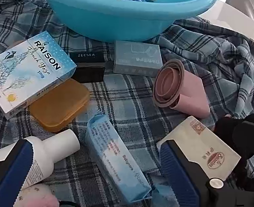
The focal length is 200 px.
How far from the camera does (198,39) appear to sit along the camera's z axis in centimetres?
28.9

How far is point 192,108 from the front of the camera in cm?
22.2

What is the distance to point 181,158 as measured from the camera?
98 mm

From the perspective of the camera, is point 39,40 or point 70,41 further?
point 70,41

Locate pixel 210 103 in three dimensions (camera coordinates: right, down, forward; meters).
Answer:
(0.118, 0.001, 0.264)

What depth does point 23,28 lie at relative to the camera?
259 millimetres

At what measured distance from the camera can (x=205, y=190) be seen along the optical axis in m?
0.07

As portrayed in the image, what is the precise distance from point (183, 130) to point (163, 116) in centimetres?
3.7

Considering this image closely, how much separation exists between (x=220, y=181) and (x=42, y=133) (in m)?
0.16

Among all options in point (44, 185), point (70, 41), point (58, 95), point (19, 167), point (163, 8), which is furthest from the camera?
point (70, 41)

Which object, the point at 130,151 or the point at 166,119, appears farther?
the point at 166,119

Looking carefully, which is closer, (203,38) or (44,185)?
(44,185)

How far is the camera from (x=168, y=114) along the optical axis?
0.24m

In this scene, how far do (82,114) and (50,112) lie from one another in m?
0.04

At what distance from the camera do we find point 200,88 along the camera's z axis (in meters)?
0.25

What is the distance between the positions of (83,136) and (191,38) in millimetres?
223

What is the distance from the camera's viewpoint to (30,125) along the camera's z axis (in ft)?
0.58

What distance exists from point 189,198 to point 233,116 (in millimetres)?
197

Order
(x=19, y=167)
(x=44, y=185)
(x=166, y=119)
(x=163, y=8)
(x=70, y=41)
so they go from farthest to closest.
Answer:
(x=70, y=41) → (x=166, y=119) → (x=163, y=8) → (x=44, y=185) → (x=19, y=167)

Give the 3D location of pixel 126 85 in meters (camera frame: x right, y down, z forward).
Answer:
(-0.001, -0.022, 0.249)

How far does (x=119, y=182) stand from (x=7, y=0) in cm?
32.6

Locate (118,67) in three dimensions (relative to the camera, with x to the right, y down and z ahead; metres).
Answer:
(-0.011, -0.045, 0.248)

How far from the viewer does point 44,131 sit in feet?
0.60
